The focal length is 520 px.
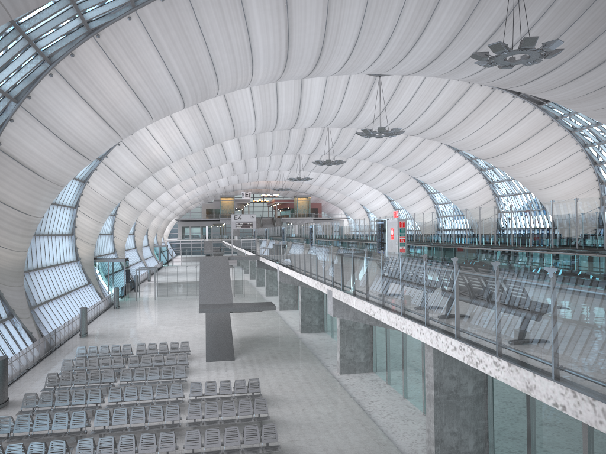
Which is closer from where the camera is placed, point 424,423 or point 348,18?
point 424,423

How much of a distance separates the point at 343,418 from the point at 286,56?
1970 centimetres

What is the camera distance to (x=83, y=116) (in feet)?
85.3

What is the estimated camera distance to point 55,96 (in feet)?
79.7

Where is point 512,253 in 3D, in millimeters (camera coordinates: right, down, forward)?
(5481, 706, 13751)

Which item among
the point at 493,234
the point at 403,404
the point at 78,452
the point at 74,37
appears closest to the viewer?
the point at 78,452

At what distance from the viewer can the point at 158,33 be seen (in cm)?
2426

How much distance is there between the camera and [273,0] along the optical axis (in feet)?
81.8

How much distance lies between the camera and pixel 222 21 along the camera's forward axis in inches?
987

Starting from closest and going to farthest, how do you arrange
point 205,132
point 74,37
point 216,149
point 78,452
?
1. point 78,452
2. point 74,37
3. point 205,132
4. point 216,149

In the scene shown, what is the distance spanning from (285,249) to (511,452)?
36.4 feet

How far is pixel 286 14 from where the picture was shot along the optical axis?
25895 mm

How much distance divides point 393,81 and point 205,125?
16388 millimetres

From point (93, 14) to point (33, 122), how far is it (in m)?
6.33

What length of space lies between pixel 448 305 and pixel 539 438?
732cm

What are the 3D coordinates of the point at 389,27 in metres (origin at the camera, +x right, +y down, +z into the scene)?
(4.68, -10.78, 28.33)

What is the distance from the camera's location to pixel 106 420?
1697cm

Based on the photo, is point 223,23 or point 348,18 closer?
point 223,23

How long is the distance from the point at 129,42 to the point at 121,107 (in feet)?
13.3

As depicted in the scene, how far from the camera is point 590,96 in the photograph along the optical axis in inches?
1389

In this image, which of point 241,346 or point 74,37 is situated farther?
point 241,346

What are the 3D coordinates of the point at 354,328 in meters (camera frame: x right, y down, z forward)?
(2.34, 4.66, 23.97)

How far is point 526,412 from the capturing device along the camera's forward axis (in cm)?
1248
